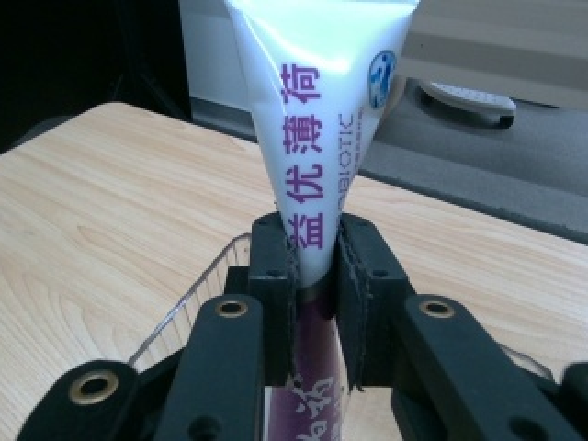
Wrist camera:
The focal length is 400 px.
Operator: Between the spot at (x=107, y=56) and the spot at (x=353, y=67), which is further from where the shot was taken? Tell me briefly.
Robot: The spot at (x=107, y=56), by depth.
Operator: Please compare the spot at (x=225, y=186) and the spot at (x=282, y=241) and say which is nearer to the camera. Tell me briefly.
Robot: The closer one is the spot at (x=282, y=241).
Operator: the depth at the spot at (x=2, y=395)? Tell me briefly.
Robot: I'd estimate 21.6 cm.
Operator: Given the spot at (x=271, y=316) and the spot at (x=476, y=138), return the one farther from the camera. Tell me briefly.
Robot: the spot at (x=476, y=138)
